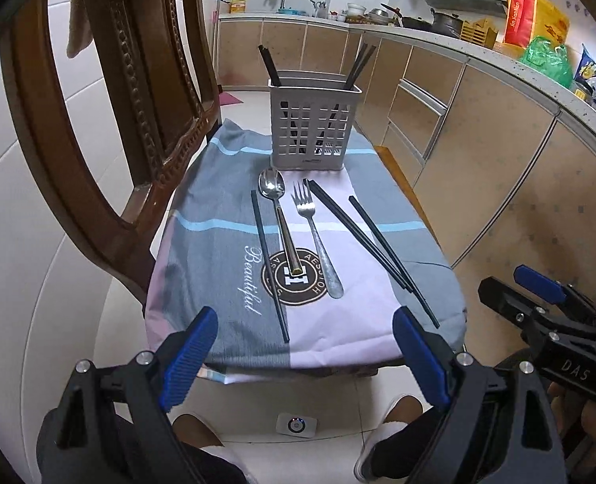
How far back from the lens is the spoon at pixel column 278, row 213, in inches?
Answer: Around 14in
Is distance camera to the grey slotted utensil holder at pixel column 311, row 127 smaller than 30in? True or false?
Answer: True
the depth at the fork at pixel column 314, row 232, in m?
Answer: Around 0.33m
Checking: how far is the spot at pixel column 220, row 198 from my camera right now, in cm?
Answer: Around 36cm
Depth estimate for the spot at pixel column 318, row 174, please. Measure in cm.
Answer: Around 42cm
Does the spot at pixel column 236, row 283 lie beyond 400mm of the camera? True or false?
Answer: False
